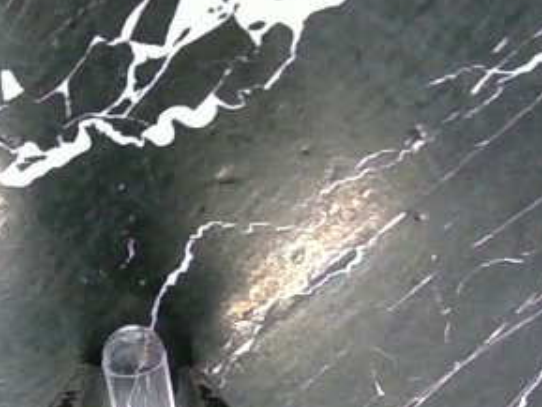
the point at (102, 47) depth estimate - 122 mm.
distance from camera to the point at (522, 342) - 161 mm.
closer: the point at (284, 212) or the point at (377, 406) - The point at (284, 212).
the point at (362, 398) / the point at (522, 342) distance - 35 mm.
